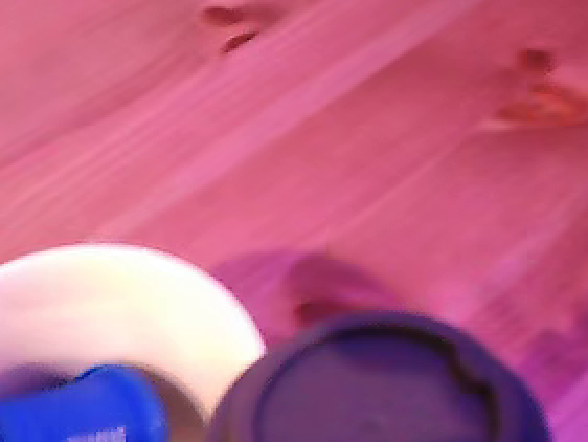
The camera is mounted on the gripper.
**Question:** Find the distance between pixel x=266, y=227 and the camera. Answer in millimeters.
**Answer:** approximately 328 mm

**Question:** Find the distance between pixel x=199, y=382 and the camera. Answer in millimeters.
**Answer:** approximately 239 mm

**Question:** Find the distance between the blue capsule near x=63, y=436 and the camera. Answer in millimeters.
**Answer:** approximately 224 mm

**Question:** Find the distance between pixel x=576, y=17 and the camera. Answer in millimeters.
**Answer:** approximately 397 mm

**Question:** Find the distance between pixel x=517, y=53 and the camera. Answer in millimeters.
**Answer:** approximately 383 mm

**Question:** Find the distance between pixel x=478, y=174 and the camera. Answer in millimeters.
**Answer:** approximately 345 mm

**Question:** Work out how far pixel x=551, y=170 is from the camera's viewpoint. Answer in millimeters.
**Answer:** approximately 347 mm

